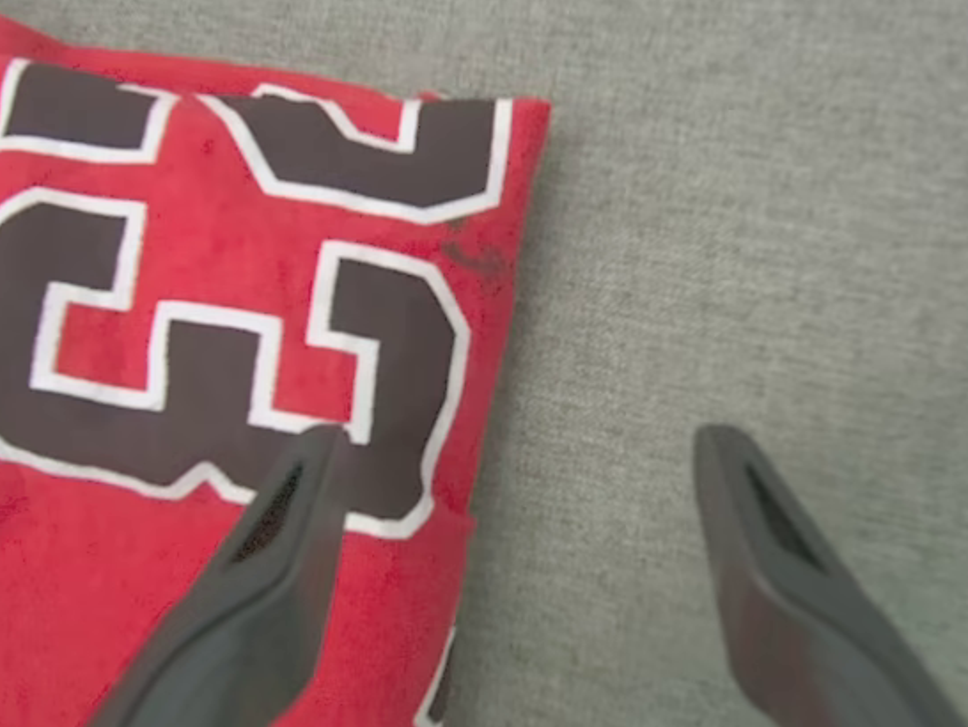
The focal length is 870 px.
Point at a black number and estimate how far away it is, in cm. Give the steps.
Pixel: (382, 149)
Edges: (242, 148), (500, 164)
Size in the image = √((500 - 242)² + (164 - 148)²) = 258 px
Physical size ≈ 4.0 cm
Distance = focal length · physical size / size in the image = 870 · 4.0 / 258 = 13.5 cm
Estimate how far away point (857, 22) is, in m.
0.155
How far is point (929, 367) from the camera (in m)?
0.145
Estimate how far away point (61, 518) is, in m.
0.130
